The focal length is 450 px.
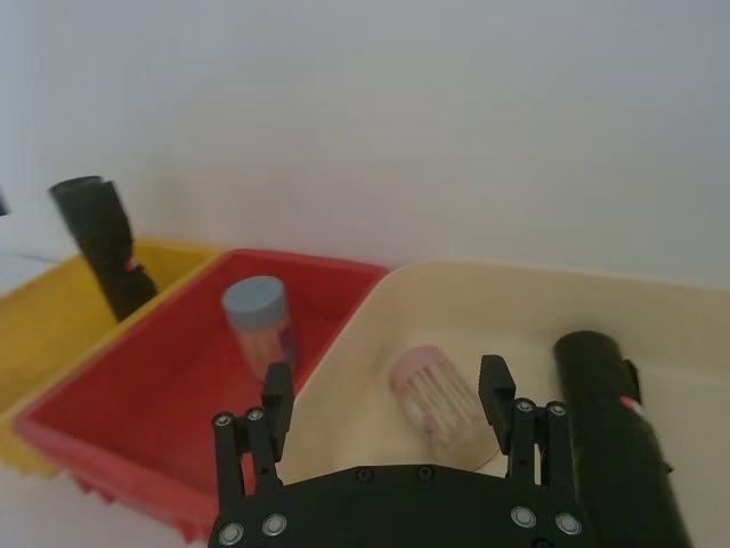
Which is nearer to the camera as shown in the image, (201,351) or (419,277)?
(419,277)

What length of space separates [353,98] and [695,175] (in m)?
0.237

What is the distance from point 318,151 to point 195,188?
0.161 metres

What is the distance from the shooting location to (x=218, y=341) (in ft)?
1.436

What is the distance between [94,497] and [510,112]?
0.389m

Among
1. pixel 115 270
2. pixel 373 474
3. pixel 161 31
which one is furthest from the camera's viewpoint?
pixel 115 270

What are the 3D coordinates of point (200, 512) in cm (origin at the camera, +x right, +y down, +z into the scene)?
(-8.5, 12.1, 22.5)

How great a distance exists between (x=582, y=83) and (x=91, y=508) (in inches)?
16.63

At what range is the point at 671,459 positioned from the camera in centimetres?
29.1

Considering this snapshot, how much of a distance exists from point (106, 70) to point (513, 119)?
1.249 feet

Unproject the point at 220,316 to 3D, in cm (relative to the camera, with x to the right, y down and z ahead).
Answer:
(-14.9, 4.4, 45.7)

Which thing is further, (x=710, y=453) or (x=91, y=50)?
(x=91, y=50)

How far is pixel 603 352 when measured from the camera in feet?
1.020

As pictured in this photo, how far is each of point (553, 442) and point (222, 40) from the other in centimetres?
37.7

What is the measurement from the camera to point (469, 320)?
0.389 metres

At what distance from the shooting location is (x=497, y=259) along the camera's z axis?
0.369m

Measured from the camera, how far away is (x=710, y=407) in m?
0.317

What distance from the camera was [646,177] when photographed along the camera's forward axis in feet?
0.937

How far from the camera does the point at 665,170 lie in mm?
279

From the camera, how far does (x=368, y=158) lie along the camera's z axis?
1.214 ft

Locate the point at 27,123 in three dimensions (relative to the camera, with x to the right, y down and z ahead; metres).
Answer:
(-0.390, -0.173, 0.510)

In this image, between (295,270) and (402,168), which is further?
(295,270)

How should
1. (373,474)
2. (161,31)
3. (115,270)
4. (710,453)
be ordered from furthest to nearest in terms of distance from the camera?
(115,270) → (161,31) → (710,453) → (373,474)
